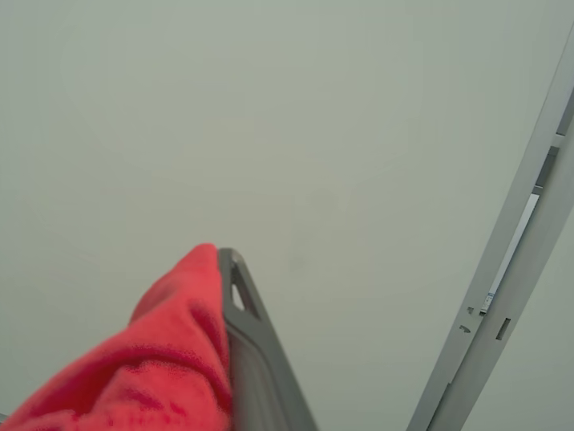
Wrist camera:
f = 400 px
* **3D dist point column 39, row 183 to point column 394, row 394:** 25 in
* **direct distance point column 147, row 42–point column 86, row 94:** 4 in
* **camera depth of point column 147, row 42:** 20 in
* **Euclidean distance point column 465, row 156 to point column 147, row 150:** 17 in
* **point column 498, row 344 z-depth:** 25 in
